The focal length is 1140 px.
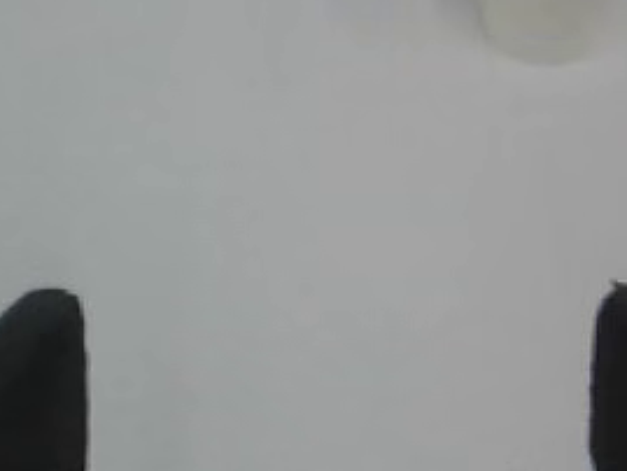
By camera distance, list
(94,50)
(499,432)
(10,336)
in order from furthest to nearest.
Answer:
(94,50)
(499,432)
(10,336)

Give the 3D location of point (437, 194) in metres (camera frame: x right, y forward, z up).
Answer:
(0.051, 0.475, 0.017)

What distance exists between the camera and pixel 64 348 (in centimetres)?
11.4

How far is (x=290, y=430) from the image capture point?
407 mm

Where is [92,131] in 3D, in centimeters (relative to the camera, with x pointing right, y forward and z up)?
(-9.3, 48.1, 4.3)

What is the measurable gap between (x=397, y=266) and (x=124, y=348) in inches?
4.26

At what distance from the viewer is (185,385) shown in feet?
1.358

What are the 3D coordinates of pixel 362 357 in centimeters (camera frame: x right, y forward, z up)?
(1.8, 42.6, -4.4)

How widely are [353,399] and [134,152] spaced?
0.140 m

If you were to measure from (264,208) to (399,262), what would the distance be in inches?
2.29

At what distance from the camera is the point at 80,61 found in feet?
1.653

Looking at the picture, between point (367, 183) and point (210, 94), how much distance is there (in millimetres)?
82

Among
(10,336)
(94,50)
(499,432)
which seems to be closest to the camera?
(10,336)

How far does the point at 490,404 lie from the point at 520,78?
169 millimetres

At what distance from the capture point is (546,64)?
527 millimetres

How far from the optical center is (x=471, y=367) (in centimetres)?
42.7

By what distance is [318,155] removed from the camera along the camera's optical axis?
19.00 inches

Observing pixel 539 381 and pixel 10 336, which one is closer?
pixel 10 336

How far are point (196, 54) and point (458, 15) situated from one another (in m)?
0.129

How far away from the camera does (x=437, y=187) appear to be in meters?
0.476

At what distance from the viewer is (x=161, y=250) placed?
44.7cm

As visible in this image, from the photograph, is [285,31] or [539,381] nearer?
[539,381]
